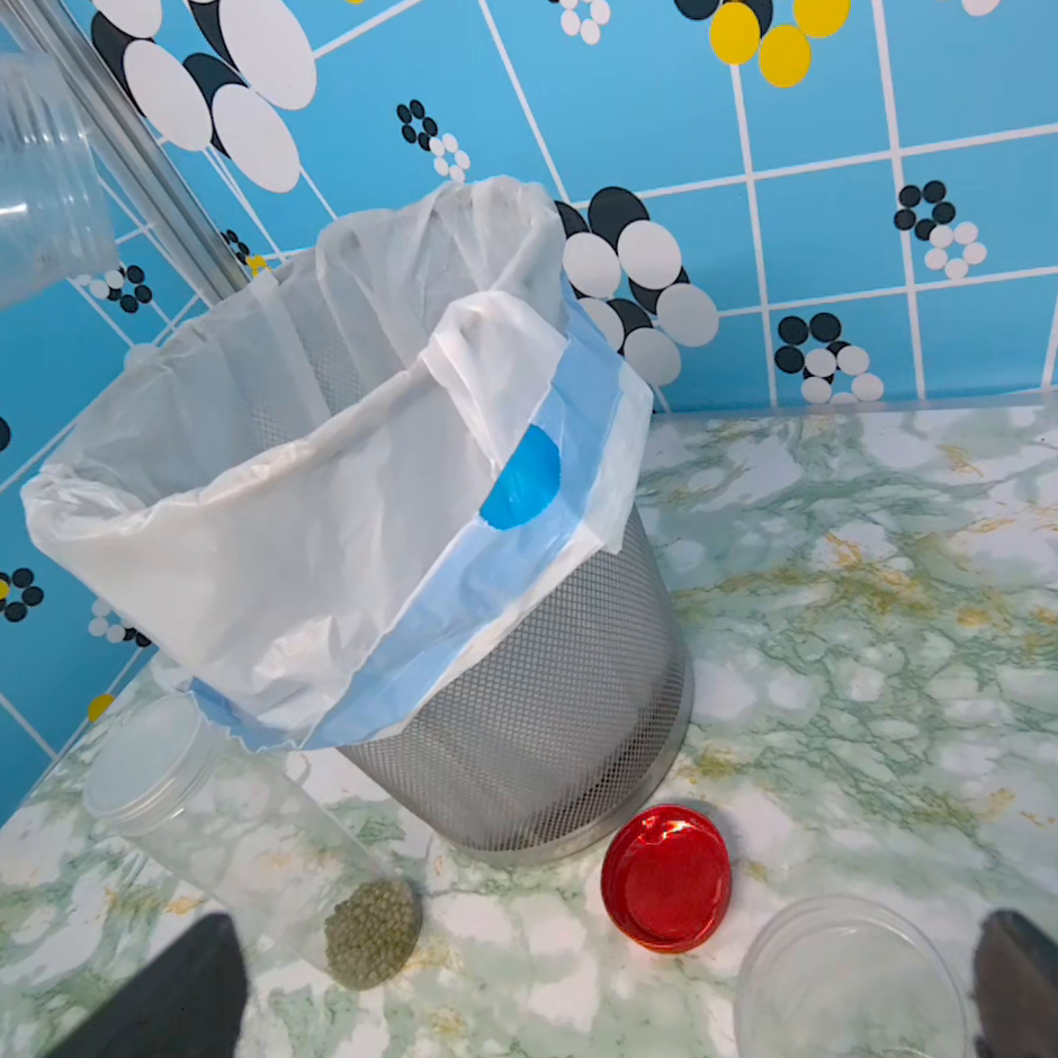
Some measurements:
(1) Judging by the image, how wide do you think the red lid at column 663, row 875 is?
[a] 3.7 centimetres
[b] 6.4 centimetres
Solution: b
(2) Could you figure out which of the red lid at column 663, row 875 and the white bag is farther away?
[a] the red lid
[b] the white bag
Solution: a
